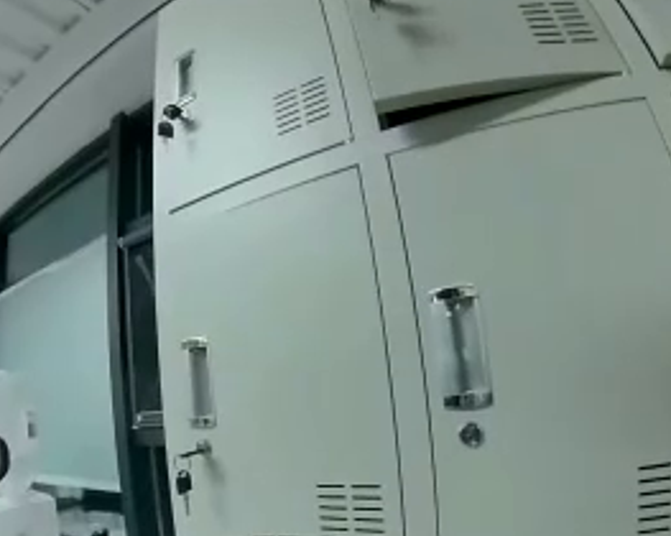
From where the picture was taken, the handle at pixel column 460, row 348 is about 33.1 centimetres away.
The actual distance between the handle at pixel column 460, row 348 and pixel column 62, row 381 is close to 206.6 centimetres.
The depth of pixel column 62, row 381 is 163.6 centimetres.
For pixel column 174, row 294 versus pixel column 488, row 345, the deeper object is pixel column 174, row 294.
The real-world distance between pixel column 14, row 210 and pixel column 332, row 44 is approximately 283.7 centimetres.
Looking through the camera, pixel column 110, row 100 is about 169.7 centimetres away.
